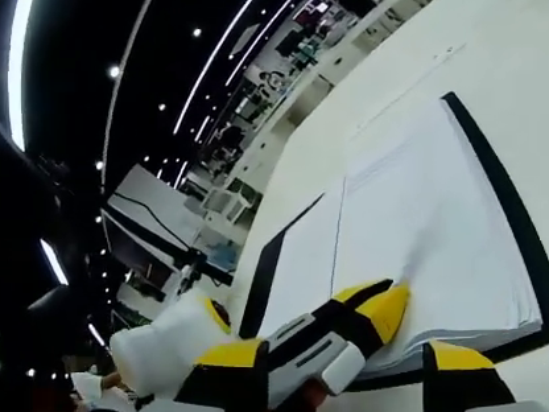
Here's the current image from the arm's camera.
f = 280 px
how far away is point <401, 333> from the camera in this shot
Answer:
16.2 centimetres
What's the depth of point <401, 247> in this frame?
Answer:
21.4 centimetres
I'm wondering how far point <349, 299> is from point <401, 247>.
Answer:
6.3 centimetres
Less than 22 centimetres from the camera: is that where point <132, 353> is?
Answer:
yes
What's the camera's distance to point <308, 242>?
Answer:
40.5 centimetres
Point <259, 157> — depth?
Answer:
286.1 centimetres
